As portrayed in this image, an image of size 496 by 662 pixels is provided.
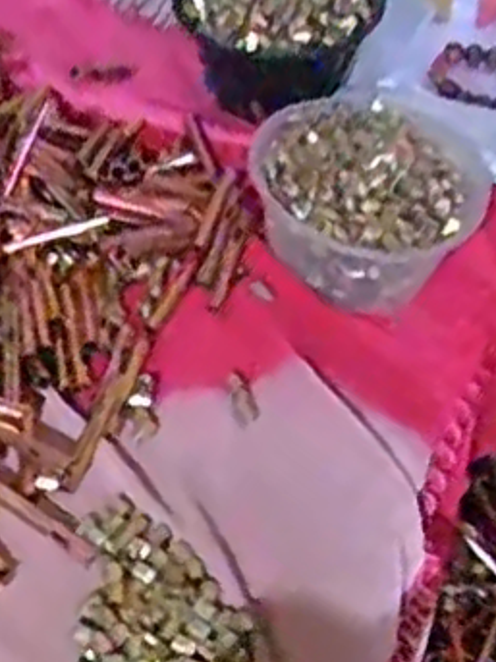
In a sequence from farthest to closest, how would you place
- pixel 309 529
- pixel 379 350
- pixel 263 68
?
pixel 263 68
pixel 379 350
pixel 309 529

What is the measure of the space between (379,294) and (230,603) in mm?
259

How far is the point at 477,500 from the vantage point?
1089 millimetres

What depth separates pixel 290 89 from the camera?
900 millimetres

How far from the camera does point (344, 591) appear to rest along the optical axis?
2.004ft

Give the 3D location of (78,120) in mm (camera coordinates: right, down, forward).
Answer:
(-137, -167, 896)

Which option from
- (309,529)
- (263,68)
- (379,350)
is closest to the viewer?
(309,529)

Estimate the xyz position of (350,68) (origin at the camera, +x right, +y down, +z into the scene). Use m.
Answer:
(0.081, -0.208, 0.909)

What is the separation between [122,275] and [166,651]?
12.09 inches

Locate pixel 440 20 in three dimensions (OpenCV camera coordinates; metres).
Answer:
(0.172, -0.276, 1.027)

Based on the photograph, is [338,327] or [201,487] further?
[338,327]

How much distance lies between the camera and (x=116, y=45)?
989 mm

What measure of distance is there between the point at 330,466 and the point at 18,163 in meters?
0.32

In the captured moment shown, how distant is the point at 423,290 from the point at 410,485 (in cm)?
15.6

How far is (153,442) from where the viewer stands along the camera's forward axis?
2.226 ft

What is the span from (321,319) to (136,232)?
0.15 m

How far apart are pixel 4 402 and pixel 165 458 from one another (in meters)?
0.11

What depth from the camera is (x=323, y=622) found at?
0.60m

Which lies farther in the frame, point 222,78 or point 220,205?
point 222,78

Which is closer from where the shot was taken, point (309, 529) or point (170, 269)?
point (309, 529)

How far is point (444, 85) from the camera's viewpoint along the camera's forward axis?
0.98m

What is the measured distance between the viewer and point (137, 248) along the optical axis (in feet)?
2.59

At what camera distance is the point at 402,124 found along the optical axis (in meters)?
0.81
